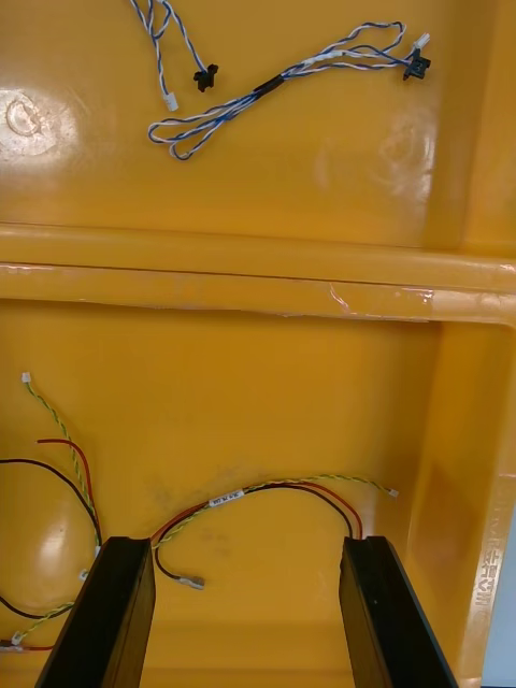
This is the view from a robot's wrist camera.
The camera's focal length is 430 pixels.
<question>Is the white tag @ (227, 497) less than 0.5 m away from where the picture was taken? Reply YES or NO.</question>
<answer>YES.</answer>
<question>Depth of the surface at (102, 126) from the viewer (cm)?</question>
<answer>22.9 cm.</answer>
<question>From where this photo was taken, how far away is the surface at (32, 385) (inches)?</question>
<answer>10.0 in.</answer>
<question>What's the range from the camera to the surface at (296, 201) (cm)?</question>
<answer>24.3 cm.</answer>
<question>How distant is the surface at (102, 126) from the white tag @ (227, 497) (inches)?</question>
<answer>9.2 in.</answer>
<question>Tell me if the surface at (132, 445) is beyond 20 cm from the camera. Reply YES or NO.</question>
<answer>YES.</answer>
